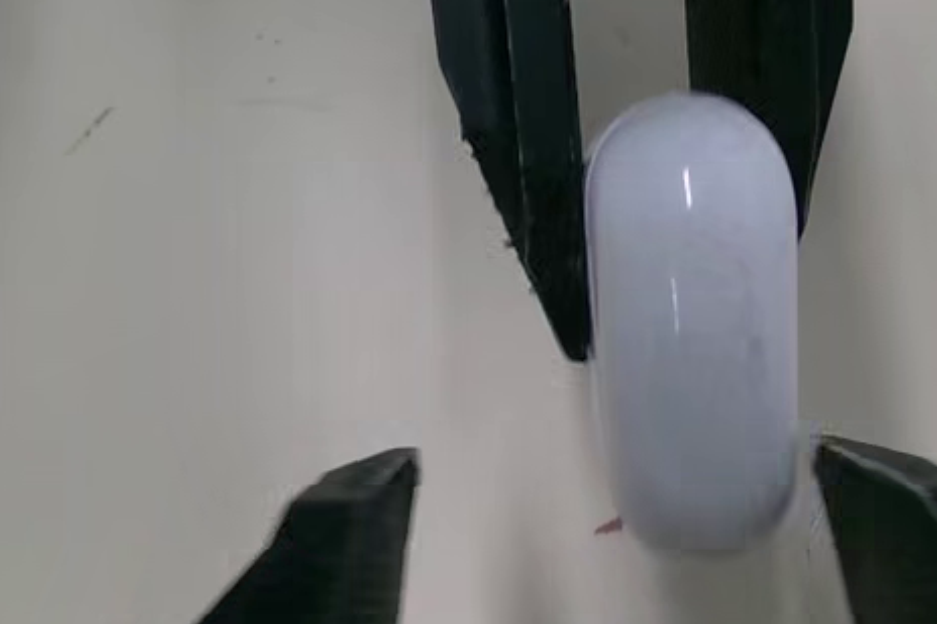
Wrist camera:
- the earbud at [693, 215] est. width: 0.022 metres.
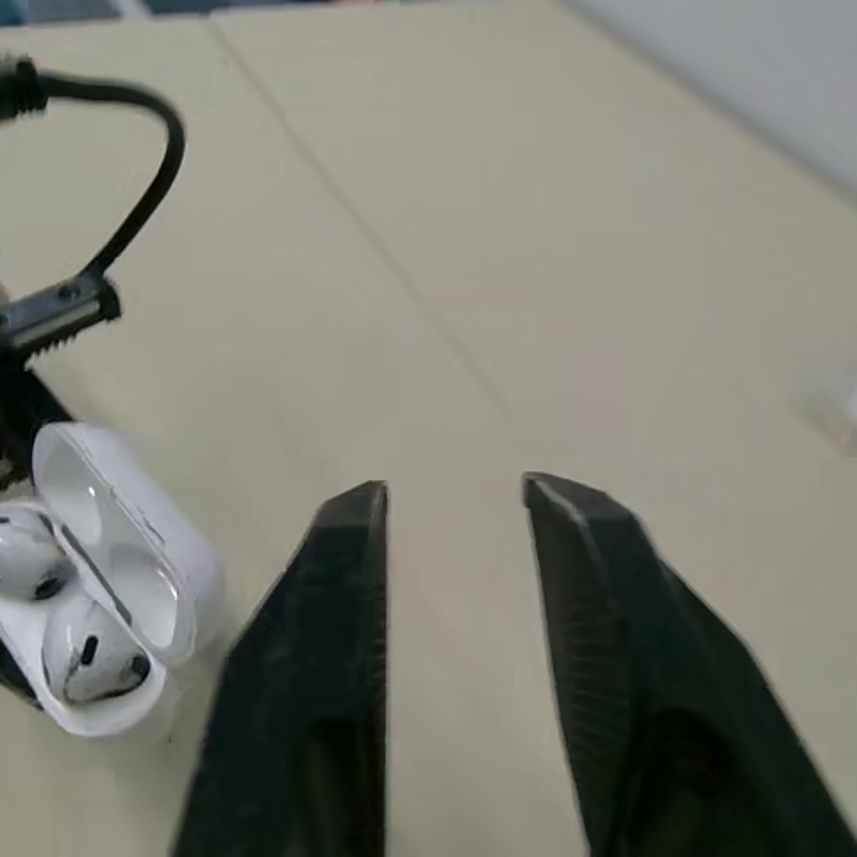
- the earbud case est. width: 0.040 metres.
